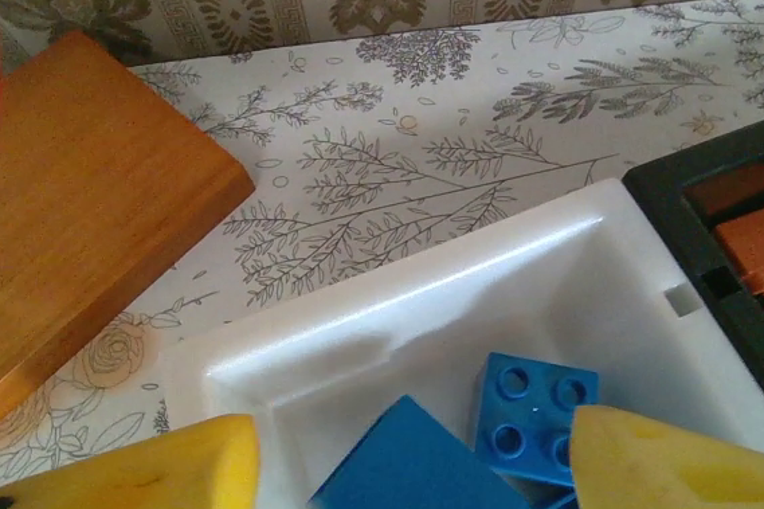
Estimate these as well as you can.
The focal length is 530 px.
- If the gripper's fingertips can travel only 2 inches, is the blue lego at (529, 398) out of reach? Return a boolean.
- true
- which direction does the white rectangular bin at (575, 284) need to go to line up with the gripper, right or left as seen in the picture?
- left
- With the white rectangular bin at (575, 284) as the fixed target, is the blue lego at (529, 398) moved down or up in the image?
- up
